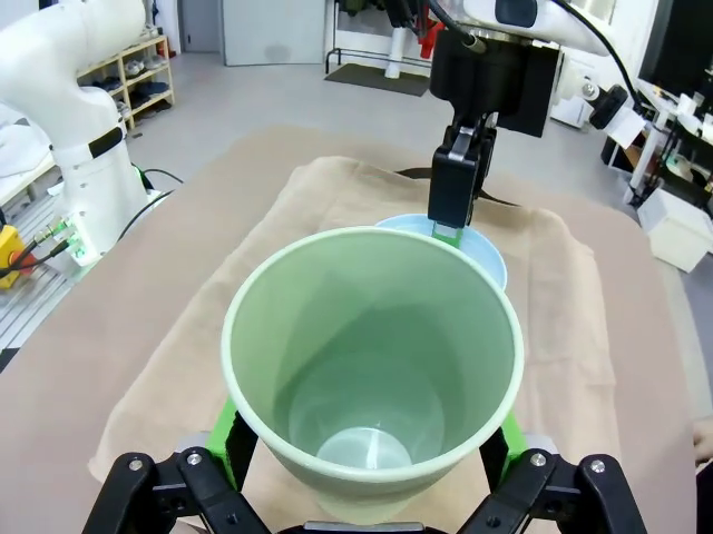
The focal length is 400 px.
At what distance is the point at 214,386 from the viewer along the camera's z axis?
262 mm

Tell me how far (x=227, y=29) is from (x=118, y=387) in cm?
391.4

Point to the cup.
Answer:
(372, 368)

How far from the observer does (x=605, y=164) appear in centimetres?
257.2

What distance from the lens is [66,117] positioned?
1.263 feet

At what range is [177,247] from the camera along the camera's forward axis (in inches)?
14.78

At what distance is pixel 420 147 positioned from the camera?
7.847ft

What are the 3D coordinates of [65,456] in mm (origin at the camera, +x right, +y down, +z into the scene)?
(-214, 130, 215)

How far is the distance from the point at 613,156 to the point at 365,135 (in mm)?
1831

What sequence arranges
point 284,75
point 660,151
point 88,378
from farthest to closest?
point 284,75 → point 660,151 → point 88,378

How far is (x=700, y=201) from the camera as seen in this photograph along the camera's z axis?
1711mm

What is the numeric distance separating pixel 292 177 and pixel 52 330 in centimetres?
32.0

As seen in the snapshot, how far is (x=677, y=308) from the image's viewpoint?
157.4cm

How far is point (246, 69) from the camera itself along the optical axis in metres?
3.424

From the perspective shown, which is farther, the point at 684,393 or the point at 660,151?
the point at 660,151

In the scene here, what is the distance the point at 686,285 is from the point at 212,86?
3.769 meters

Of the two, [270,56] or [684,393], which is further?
[270,56]

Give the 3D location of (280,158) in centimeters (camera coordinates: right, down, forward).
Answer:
(-10.7, -15.7, 51.0)
